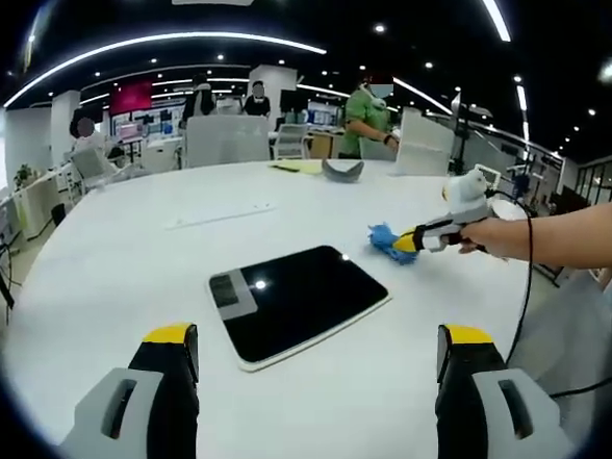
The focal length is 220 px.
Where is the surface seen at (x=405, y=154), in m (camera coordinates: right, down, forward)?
(0.519, -0.394, 1.023)

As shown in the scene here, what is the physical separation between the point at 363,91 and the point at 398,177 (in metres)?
0.847

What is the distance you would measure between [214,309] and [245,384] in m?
0.111

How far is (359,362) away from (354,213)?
0.409 m

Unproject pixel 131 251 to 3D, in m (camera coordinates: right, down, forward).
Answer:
(-0.348, 0.043, 0.335)

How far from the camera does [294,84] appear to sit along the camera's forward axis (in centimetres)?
516.4

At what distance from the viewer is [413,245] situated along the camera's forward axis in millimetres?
342

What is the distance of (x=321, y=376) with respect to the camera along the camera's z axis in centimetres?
19.2

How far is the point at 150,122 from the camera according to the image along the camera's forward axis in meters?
4.280

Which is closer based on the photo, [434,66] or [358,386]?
[358,386]

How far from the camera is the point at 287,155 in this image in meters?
3.056

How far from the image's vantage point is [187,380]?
6.0cm

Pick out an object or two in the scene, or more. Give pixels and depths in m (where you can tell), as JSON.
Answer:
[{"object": "mirror", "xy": [295, 299]}, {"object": "cloth", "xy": [386, 239], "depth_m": 0.389}, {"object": "white strip", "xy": [220, 217], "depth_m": 0.492}, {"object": "white table", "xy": [112, 277]}]

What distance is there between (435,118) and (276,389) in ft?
23.303

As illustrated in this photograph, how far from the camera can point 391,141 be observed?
1.339 meters

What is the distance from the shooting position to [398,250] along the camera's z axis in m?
0.373

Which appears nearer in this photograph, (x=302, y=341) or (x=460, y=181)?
(x=302, y=341)
